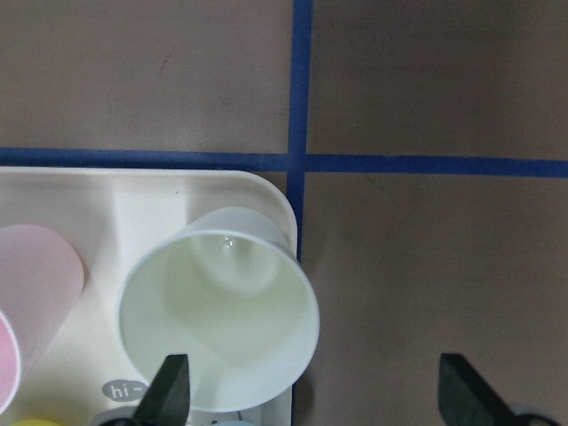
the pink cup at column 40, row 265 side-to-side offset from the fingertips:
left 5.0 inches
vertical error from the gripper's centerline to the pink cup at column 40, row 265, wrist view:
up 1.2 inches
end effector to the pink cup at column 40, row 265 axial:
1.4 inches
